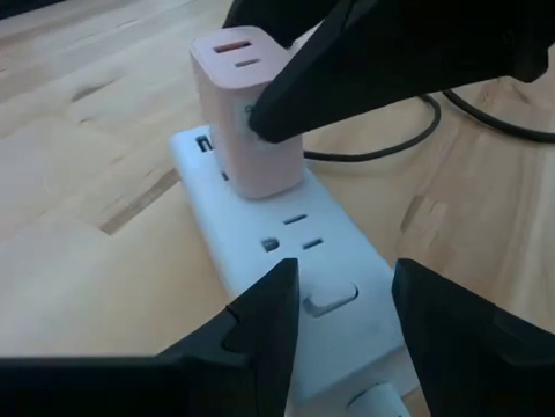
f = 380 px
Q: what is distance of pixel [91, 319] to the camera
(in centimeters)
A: Approx. 15.6 cm
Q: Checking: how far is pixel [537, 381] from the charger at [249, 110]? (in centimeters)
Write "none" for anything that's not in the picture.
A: Approx. 9.7 cm
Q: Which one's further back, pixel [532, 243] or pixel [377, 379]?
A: Pixel [532, 243]
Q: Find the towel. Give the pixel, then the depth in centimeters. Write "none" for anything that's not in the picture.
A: none
